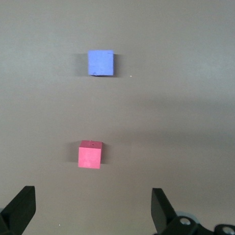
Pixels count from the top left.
- do i go right to grab the pinkish-red cube at column 90, row 155? True or false?
- false
- Give the distance from the end effector fingertips to the purple-blue cube at column 100, row 62. In cm, please. Roughly is fine. Tell me briefly.
- 38 centimeters.
- how far do I still have to push forward to be even with the pinkish-red cube at column 90, row 155
In cm, please. Roughly is fine. Tell me briefly.
- 37 centimeters.
